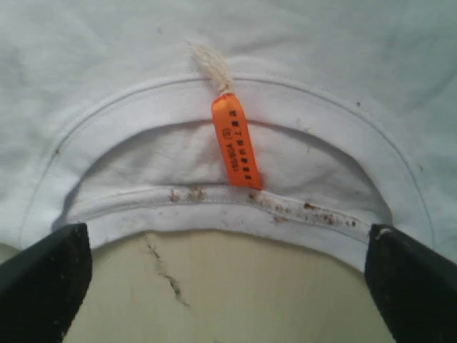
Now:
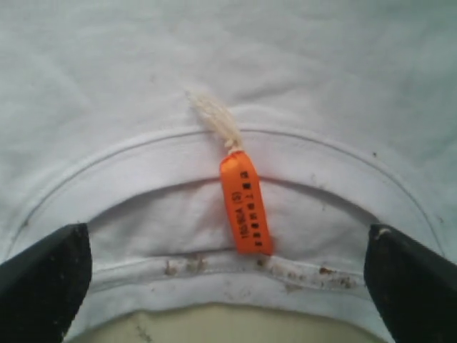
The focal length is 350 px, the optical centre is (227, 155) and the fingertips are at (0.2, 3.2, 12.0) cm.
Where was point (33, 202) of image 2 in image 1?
[63, 133]
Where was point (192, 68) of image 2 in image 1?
[194, 22]
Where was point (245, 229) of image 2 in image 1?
[236, 163]
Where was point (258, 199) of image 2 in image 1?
[246, 137]
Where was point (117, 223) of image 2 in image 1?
[129, 155]
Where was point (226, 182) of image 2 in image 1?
[217, 120]
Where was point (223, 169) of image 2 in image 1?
[214, 108]
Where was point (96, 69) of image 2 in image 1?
[111, 21]
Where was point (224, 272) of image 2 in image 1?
[221, 203]
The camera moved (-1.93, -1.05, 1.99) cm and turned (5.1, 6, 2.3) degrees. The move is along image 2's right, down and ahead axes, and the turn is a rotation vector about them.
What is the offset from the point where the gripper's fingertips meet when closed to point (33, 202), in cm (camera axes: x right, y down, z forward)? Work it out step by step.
In image 1: (63, 133)
Lens distortion: small
Corrected for the turn = (63, 133) rotated by (-5.1, -6, -2.3) degrees = (16, 172)
Disparity in y = 172 - 202 = -30 px
Pixels from centre = 172 - 155 = 17 px
Depth = (focal length * move down - pixels from centre * move ahead) / disparity = (350 * (-1.05) - 17 * 1.99) / (-30) = (-367.5 - 33.83) / (-30) = -401.33 / (-30) = 13.4 cm
Right of the camera = (x - centre x) * depth / focal length = (33 - 227) * 13.4 / 350 = -7.4 cm
Down from the camera = (y - centre y) * depth / focal length = (202 - 155) * 13.4 / 350 = 1.8 cm
From the fingertips = (right, down, depth) - fingertips = (-7.4, 1.8, 13.4) - (0.2, 3.2, 12.0) = (-7.6, -1.4, 1.4) cm
Between the fingers? no
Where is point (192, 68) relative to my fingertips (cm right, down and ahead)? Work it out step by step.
In image 1: (194, 22)
Lens distortion: small
Corrected for the turn = (194, 22) rotated by (-5.1, -6, -2.3) degrees = (153, 57)
Disparity in x = 153 - 192 = -39 px
Pixels from centre = 153 - 227 = -74 px
Depth = (focal length * move right - pixels from centre * move ahead) / disparity = (350 * (-1.93) - (-74) * 1.99) / (-39) = (-675.5 - (-147.26)) / (-39) = -528.24 / (-39) = 13.5 cm
Right of the camera = (x - centre x) * depth / focal length = (192 - 227) * 13.5 / 350 = -1.4 cm
Down from the camera = (y - centre y) * depth / focal length = (68 - 155) * 13.5 / 350 = -3.4 cm
From the fingertips = (right, down, depth) - fingertips = (-1.4, -3.4, 13.5) - (0.2, 3.2, 12.0) = (-1.6, -6.6, 1.5) cm
Between the fingers? no
